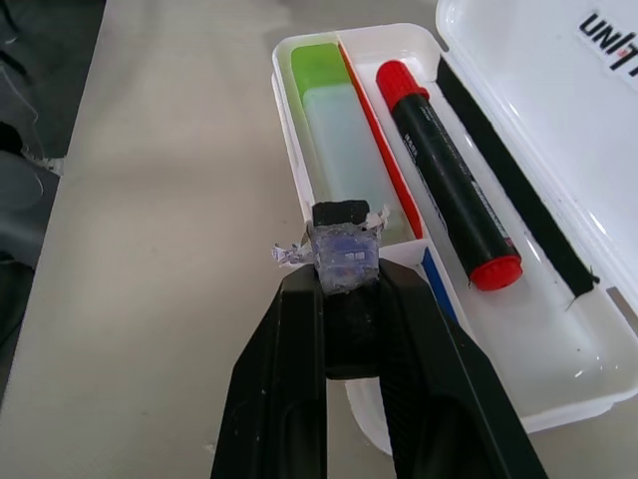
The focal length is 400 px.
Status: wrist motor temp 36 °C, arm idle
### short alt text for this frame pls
Gripper holding a small block over an open case

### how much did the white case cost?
I can't tell the price of the case from a photo.

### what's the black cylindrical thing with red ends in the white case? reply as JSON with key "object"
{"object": "marker pen"}

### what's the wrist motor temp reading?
The wrist motor temperature is 36 °C.

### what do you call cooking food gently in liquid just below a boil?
Simmering

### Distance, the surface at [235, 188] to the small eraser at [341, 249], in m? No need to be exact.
0.11 meters

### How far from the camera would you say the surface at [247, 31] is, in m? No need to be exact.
0.25 meters

